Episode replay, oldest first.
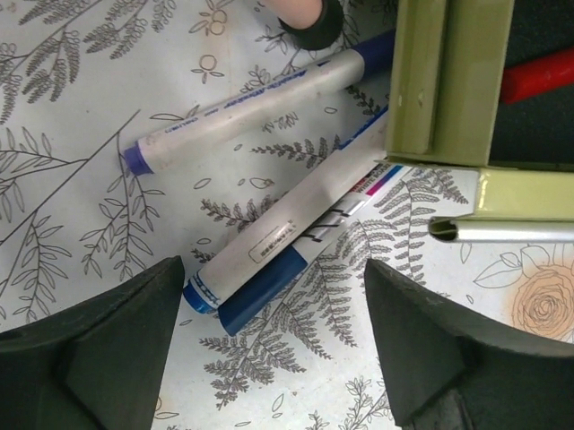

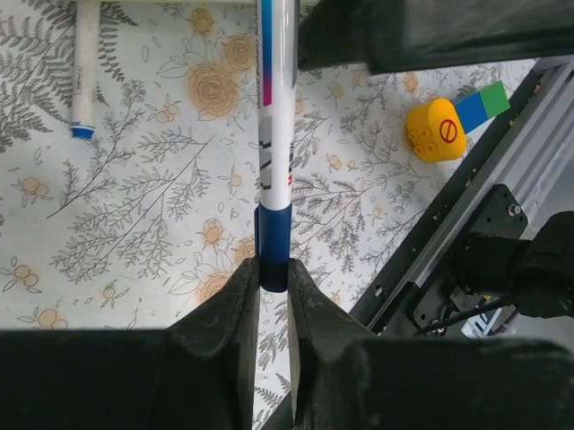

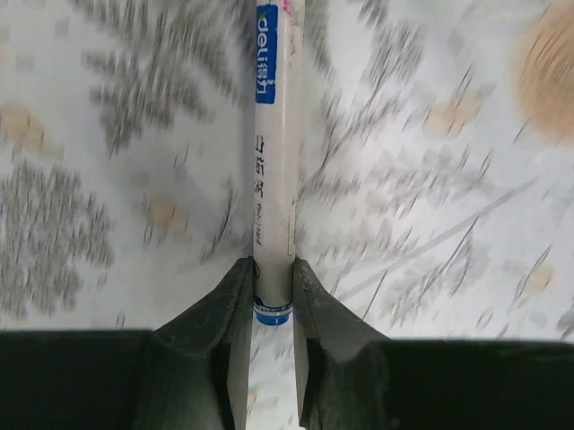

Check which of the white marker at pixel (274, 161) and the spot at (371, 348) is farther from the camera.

the white marker at pixel (274, 161)

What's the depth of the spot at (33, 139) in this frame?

5.4 inches

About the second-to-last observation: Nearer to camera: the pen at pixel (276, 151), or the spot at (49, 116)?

the pen at pixel (276, 151)

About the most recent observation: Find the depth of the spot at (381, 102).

5.2 inches

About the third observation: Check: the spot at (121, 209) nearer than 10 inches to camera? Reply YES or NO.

YES

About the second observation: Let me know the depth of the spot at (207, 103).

12.5 inches

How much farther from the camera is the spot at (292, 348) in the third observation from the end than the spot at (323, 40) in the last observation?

1.6 inches

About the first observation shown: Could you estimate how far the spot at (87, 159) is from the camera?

5.4 inches

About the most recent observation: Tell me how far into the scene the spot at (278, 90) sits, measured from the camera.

4.6 inches

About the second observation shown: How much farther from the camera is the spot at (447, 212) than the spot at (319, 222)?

3.4 inches

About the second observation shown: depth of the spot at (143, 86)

11.6 inches

